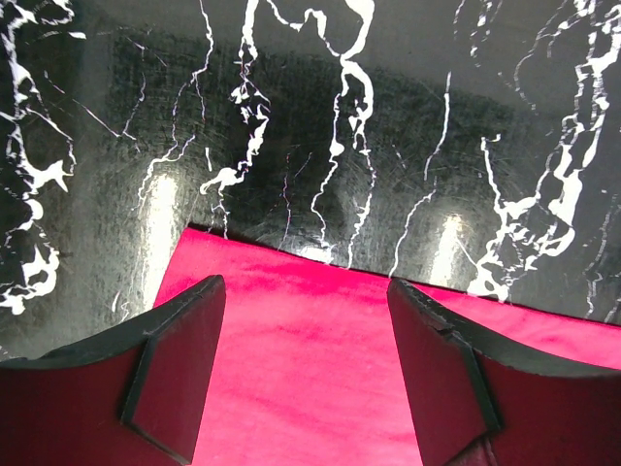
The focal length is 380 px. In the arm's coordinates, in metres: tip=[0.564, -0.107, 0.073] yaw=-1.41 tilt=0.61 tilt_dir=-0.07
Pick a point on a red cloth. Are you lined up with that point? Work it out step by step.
Red cloth: pixel (307, 388)
Spot straight below the gripper: (291, 243)
Gap right in the picture ≈ 0.010 m
Gap up in the picture ≈ -0.094 m
Picture right, in the arm's axes = (cos(yaw), sin(yaw)) = (cos(-1.41), sin(-1.41)) = (0.160, -0.987)
Picture up, in the arm's axes = (-sin(yaw), cos(yaw)) = (0.987, 0.160)
Move = gap right × picture right + gap up × picture up = 0.010 × (0.160, -0.987) + (-0.094) × (0.987, 0.160) = (-0.091, -0.025) m
Goal = tip + move = (0.564, -0.107) + (-0.091, -0.025) = (0.473, -0.132) m
Distance to move = √((-0.091)² + (-0.025)²) = 0.094 m
Lined up (within 0.02 m)? 0.094 ≥ 0.02, so no
